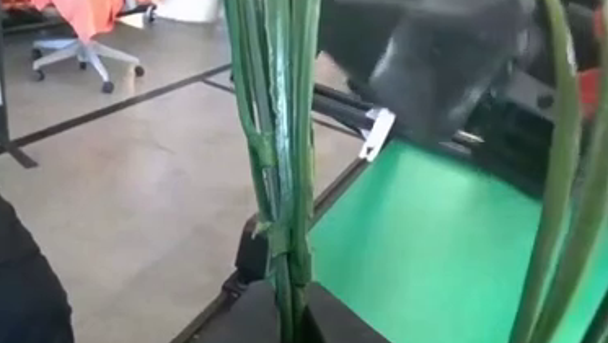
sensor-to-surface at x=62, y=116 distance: 2.49 metres
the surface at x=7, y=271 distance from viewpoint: 0.71 metres
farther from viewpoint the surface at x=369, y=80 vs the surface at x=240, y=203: The surface at x=240, y=203
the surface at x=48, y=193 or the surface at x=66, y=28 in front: The surface at x=48, y=193
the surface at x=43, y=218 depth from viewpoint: 1.75 metres
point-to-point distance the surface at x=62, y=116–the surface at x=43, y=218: 0.90 metres
